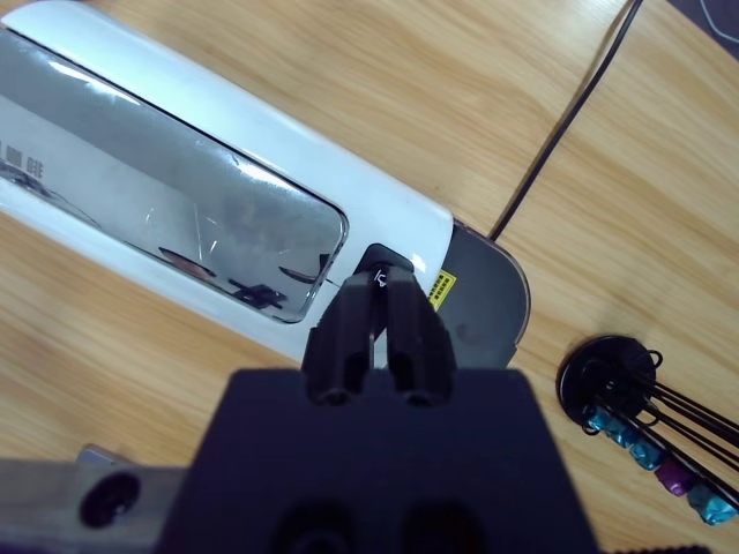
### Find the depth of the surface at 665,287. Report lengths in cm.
It's roughly 36.8 cm from the lens.

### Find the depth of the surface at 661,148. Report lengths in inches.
Roughly 13.4 in.

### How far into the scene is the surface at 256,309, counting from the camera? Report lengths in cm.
Maybe 13.8 cm.

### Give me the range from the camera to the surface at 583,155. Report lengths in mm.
That's 340 mm.

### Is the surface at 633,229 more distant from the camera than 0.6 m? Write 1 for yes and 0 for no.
0

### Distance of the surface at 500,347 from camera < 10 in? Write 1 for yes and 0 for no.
1

